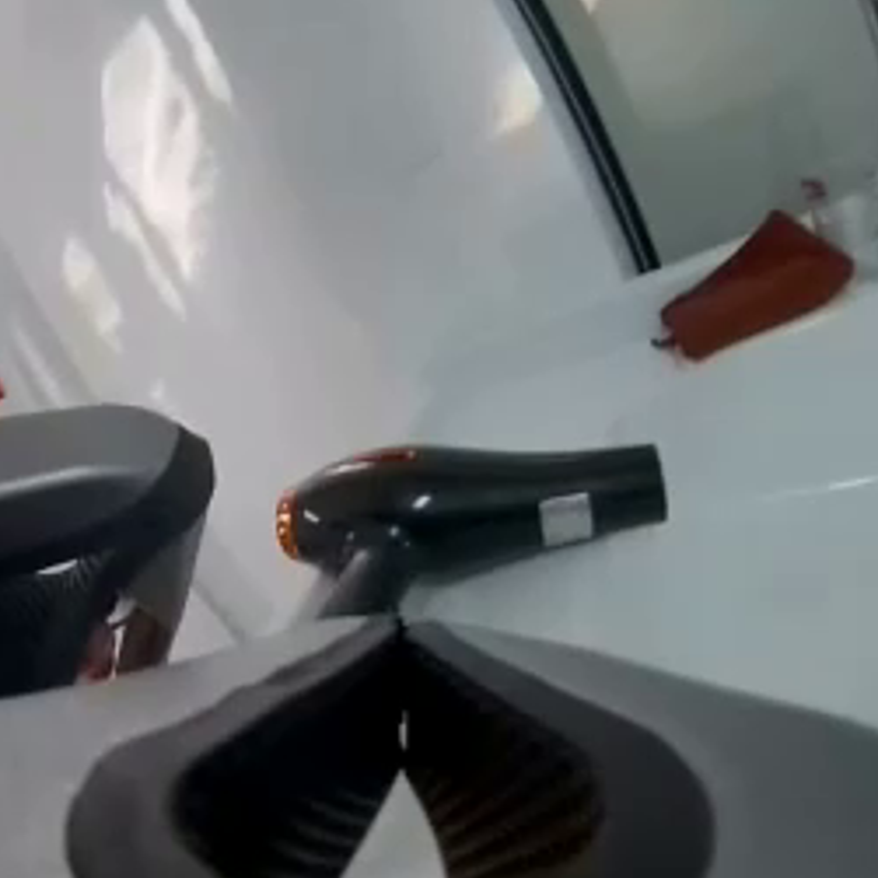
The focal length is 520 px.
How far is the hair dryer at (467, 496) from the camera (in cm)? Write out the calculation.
True span ≈ 7.9 cm
Endpoints: (453, 450), (491, 570)
Span in the image = √((491 − 453)² + (570 − 450)²) = 126 px
Distance from the camera = focal length × true span ÷ span in the image = 520 × 7.9 ÷ 126 = 32.6 cm
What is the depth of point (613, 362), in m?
0.497
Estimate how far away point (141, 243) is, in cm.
77.6
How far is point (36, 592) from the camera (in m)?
0.098
